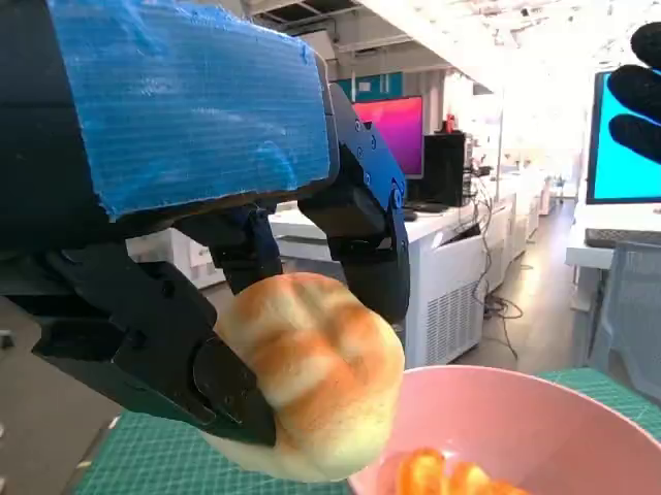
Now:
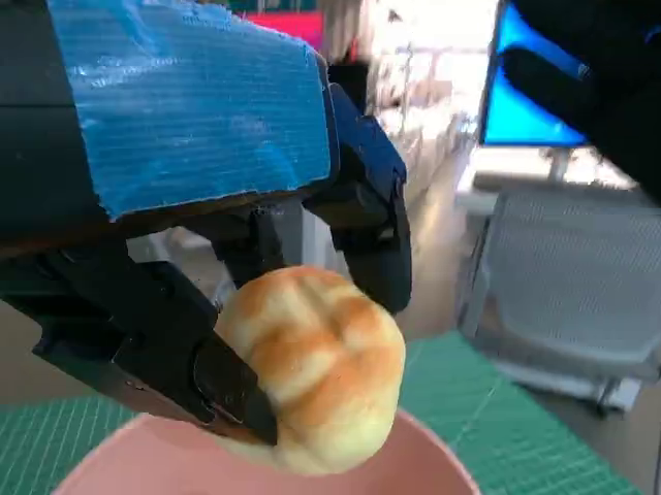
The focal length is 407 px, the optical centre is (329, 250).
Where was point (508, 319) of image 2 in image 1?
[640, 377]
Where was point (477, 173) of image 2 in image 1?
[588, 230]
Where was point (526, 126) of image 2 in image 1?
[637, 181]
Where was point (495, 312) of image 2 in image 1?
[623, 370]
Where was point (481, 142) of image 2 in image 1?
[589, 199]
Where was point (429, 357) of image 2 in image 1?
[569, 384]
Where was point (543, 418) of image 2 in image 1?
out of view
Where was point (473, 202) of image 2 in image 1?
[587, 256]
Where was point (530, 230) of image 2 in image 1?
[655, 282]
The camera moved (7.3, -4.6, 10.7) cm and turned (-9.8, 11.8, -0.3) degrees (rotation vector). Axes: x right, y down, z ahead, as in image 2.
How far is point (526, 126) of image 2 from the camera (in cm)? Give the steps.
Same point in image 1: (637, 181)
Lens distortion: small
Corrected for the turn = (637, 181) rotated by (9.8, -11.8, 0.3) degrees = (531, 121)
Parallax in x = 531 - 526 = 5 px, too small to triangulate
Depth ≈ 105.9 cm
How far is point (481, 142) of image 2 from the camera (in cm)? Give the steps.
Same point in image 1: (589, 199)
Lens distortion: small
Corrected for the turn = (589, 199) rotated by (9.8, -11.8, 0.3) degrees = (490, 136)
Parallax in x = 490 - 481 = 9 px, too small to triangulate
Depth ≈ 109.9 cm
